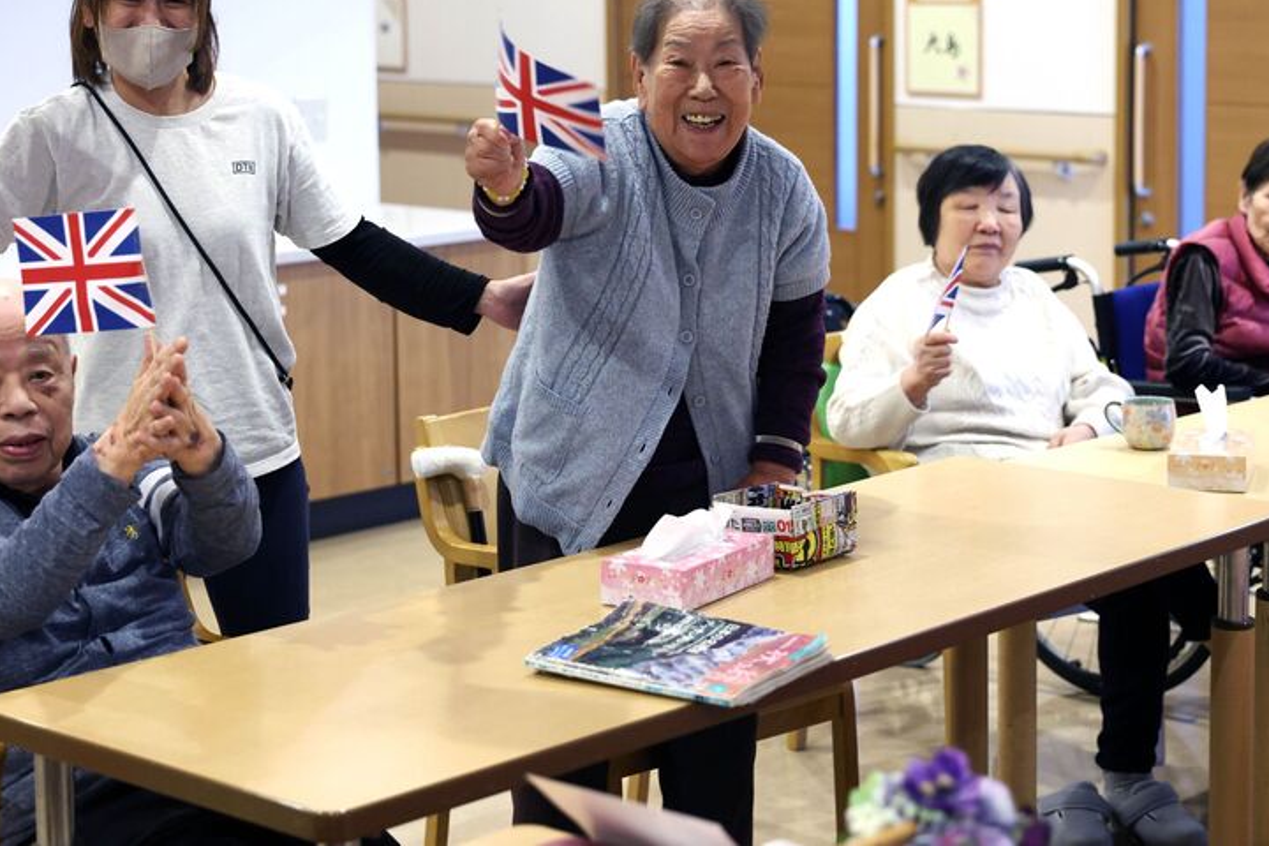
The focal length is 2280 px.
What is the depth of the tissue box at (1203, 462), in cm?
350.2
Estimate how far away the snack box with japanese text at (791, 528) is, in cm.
299.8
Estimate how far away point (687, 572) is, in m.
2.80
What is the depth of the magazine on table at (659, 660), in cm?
254.5
